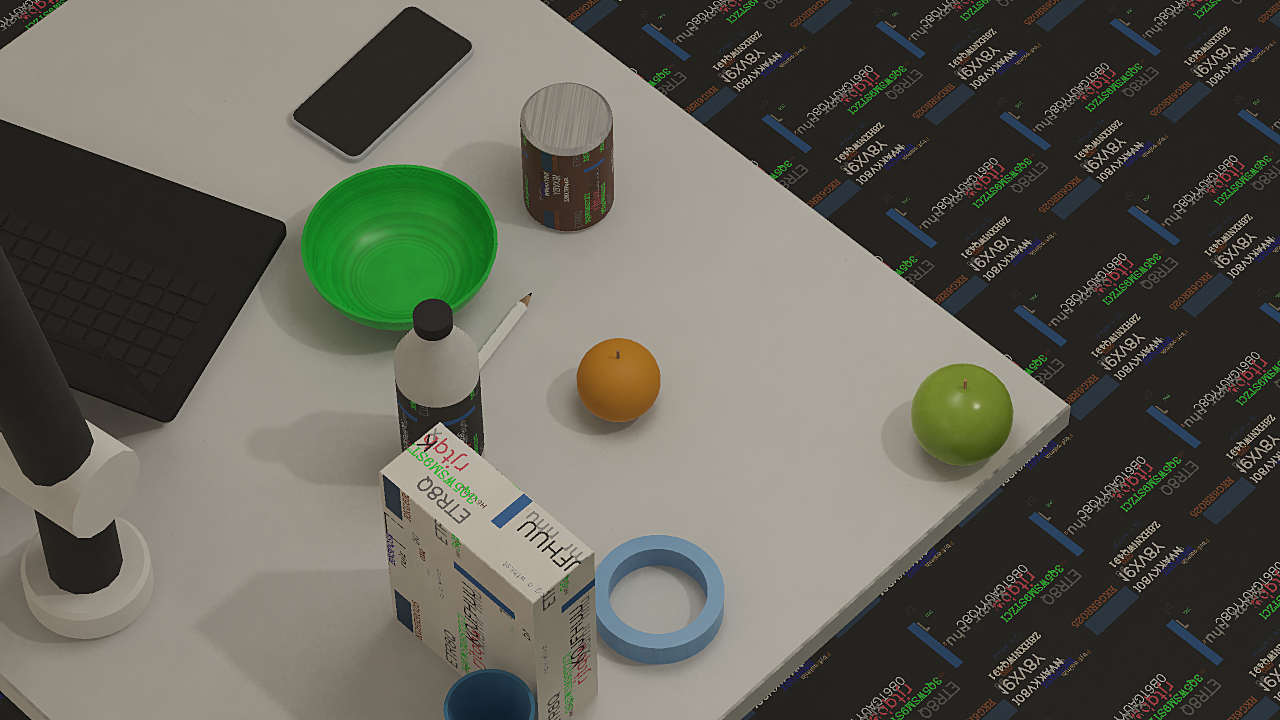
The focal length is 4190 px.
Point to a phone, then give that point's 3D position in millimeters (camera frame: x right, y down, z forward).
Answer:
(382, 84), at (-215, -230, 3492)

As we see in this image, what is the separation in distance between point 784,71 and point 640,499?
4.424 ft

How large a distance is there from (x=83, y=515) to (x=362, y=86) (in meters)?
0.578

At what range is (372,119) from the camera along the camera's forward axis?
11.387 feet

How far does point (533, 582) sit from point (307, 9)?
2.472 feet

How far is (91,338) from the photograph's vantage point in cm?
334.0

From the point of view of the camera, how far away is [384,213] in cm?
340.4

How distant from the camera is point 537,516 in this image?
3.017 meters

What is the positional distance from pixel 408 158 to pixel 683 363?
30.6 cm

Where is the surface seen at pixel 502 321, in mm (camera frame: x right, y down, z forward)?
(-110, -31, 3354)

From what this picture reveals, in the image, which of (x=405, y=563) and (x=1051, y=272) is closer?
(x=405, y=563)

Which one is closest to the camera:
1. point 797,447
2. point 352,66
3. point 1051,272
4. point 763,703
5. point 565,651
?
point 565,651

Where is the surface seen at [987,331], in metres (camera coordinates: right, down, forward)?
(0.360, -0.030, 4.339)

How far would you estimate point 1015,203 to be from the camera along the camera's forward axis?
14.544 ft

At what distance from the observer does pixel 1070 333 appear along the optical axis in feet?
14.228

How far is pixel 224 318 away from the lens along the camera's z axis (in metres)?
3.352

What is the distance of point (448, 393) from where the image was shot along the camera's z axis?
124.69 inches

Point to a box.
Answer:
(489, 573)

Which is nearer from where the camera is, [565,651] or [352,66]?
[565,651]
